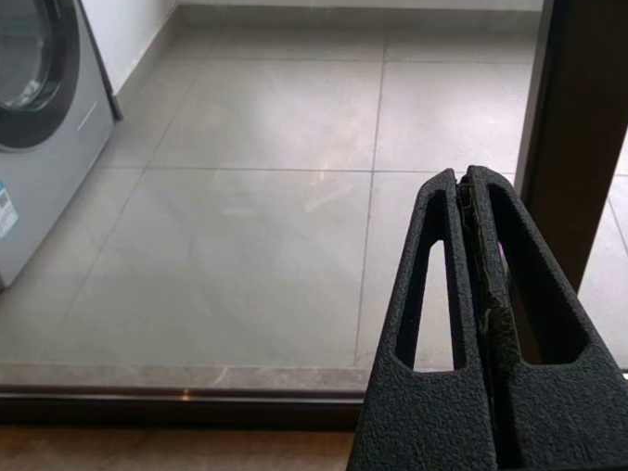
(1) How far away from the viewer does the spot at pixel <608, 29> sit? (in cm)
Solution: Around 49 cm.
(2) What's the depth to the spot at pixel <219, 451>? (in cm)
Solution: Around 106 cm.
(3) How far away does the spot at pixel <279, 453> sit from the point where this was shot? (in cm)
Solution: Around 104 cm.
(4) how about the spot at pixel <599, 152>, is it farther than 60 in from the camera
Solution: No.
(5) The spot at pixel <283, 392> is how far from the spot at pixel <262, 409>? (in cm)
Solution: Around 5 cm.
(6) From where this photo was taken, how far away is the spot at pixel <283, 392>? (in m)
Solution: Around 1.10 m.
